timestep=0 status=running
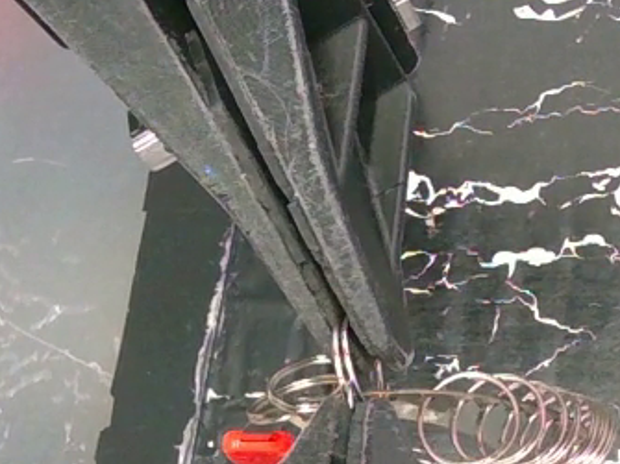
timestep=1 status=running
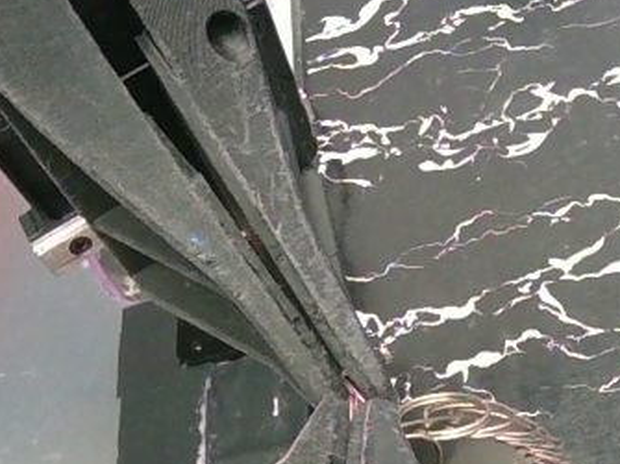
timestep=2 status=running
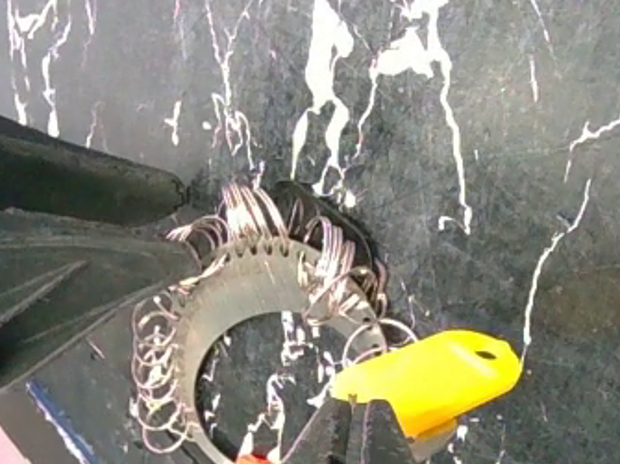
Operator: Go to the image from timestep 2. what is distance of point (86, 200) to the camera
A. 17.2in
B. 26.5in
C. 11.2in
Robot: C
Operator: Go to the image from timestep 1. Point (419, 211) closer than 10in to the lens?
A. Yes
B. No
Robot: B
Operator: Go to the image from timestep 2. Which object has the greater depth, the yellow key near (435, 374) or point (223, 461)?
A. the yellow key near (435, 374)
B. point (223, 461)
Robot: B
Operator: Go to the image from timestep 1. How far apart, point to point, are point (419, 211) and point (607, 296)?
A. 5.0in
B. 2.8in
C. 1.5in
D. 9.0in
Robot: A
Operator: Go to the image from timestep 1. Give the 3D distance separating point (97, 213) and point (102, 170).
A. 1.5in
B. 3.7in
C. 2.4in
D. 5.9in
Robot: A
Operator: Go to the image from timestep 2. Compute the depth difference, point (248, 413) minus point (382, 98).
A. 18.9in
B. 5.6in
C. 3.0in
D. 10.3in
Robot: C
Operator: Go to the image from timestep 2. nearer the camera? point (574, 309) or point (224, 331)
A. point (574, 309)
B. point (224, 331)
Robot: A
